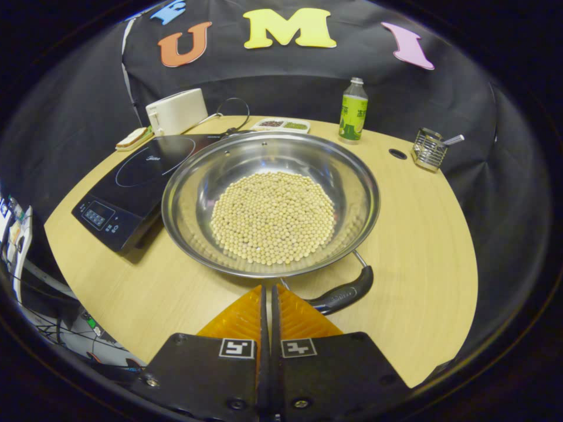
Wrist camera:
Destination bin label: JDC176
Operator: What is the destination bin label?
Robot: The destination bin label is JDC176.
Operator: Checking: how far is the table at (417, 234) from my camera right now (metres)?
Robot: 0.25
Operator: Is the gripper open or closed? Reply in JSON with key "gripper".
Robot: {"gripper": "closed"}
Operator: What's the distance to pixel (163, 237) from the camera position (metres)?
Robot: 0.25
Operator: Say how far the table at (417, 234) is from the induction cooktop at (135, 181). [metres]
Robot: 0.50
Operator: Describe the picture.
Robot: A gripper faces a metal pan of pale, round beans on a light wooden table, with a black cooktop, a bottle and other items around it and colourful letters on a dark backdrop behind.
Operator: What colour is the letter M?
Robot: Yellow
